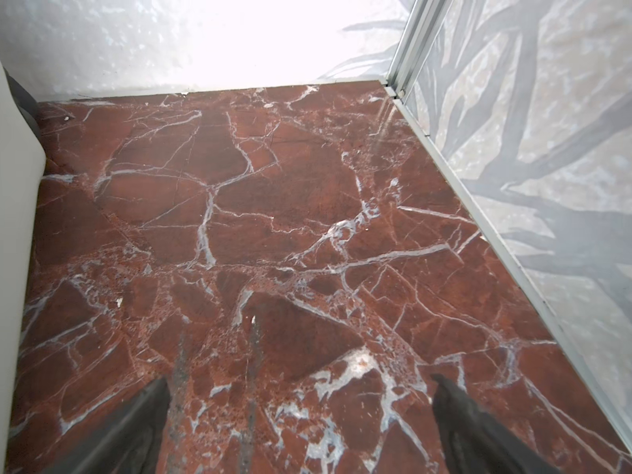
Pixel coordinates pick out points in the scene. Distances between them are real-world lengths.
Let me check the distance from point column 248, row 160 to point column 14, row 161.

Approx. 7.1 inches

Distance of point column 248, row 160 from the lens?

Approx. 11.2 inches

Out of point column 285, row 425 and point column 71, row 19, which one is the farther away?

Point column 71, row 19

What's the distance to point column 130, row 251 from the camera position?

Approx. 8.4 inches

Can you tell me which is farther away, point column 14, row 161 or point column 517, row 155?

Point column 517, row 155

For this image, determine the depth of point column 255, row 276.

Approx. 8.8 inches

